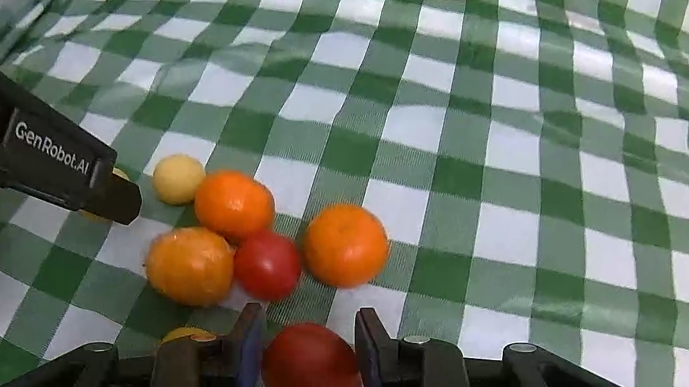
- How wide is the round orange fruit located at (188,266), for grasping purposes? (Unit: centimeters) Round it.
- 4 centimeters
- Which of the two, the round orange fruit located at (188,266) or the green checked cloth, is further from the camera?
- the green checked cloth
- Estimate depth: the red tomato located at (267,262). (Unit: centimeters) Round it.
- 21 centimeters
